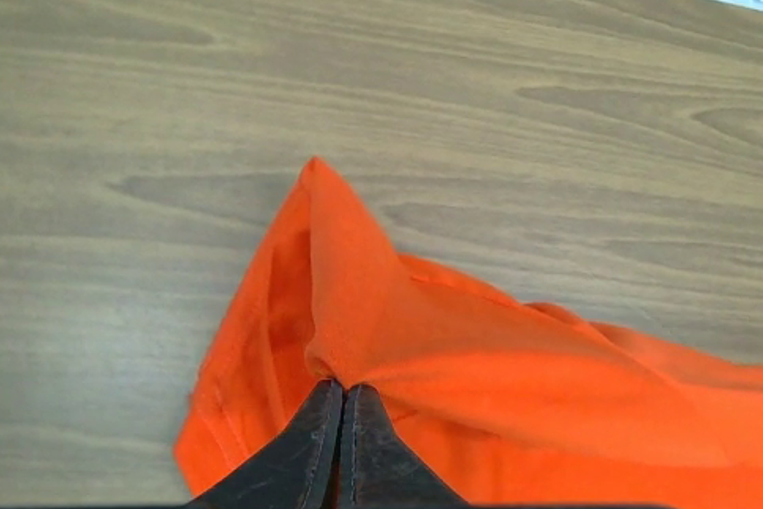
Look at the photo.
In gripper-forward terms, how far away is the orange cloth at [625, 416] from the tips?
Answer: About 2.1 inches, forward only.
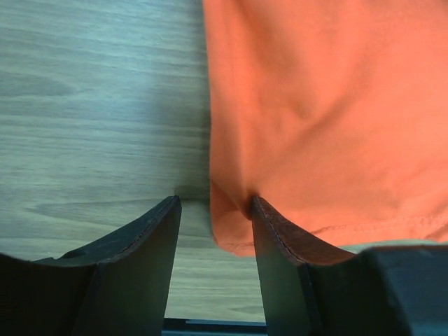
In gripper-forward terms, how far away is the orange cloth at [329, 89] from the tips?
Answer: About 0.9 inches, forward only.
